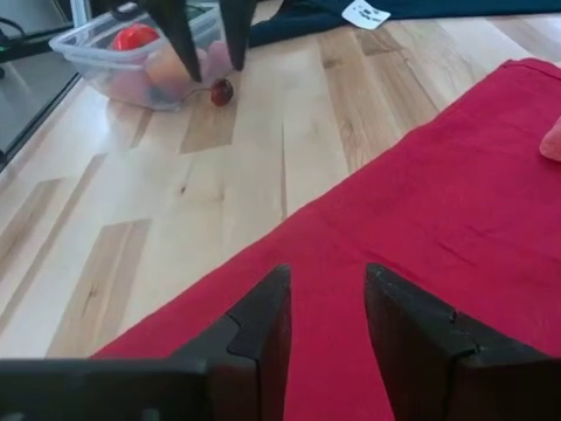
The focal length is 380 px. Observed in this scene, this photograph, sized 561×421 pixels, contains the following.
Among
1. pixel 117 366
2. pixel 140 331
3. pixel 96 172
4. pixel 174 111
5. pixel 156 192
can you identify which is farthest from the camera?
pixel 174 111

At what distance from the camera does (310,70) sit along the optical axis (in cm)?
38.2

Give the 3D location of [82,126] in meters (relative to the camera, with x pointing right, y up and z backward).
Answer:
(-0.204, 0.086, -0.400)

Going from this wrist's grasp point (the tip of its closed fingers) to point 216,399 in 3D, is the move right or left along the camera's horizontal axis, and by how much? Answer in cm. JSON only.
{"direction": "left", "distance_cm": 2.1}

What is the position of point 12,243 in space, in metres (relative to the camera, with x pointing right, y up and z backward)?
(-0.192, -0.024, -0.278)

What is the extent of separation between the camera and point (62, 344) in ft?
0.658

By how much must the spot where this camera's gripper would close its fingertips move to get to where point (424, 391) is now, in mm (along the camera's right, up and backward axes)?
(12, -13, 42)

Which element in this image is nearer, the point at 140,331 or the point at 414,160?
the point at 140,331

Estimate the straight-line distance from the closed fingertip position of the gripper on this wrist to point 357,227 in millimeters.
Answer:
107

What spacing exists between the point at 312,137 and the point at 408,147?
77 mm

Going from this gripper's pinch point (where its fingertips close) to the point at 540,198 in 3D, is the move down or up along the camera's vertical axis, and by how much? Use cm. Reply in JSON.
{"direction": "up", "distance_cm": 2.6}

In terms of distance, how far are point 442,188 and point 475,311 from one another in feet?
0.271

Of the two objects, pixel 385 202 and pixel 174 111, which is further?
pixel 174 111

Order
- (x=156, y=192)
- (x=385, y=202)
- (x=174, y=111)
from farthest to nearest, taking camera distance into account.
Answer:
1. (x=174, y=111)
2. (x=156, y=192)
3. (x=385, y=202)

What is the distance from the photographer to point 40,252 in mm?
264

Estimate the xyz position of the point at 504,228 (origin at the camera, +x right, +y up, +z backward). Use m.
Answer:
(0.113, -0.009, -0.188)

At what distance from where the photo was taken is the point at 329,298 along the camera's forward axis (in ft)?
0.590

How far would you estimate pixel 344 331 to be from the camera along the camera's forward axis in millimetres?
164

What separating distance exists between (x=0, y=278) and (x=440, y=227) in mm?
273

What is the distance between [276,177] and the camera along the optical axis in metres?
0.268

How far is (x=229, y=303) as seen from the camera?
0.191 m

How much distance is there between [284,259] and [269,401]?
0.139 m

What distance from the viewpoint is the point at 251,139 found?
0.311 metres

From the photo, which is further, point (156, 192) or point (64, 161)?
point (64, 161)

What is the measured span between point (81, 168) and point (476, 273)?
317 mm

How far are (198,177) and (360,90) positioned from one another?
0.525 ft

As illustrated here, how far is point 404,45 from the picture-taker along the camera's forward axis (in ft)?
1.247
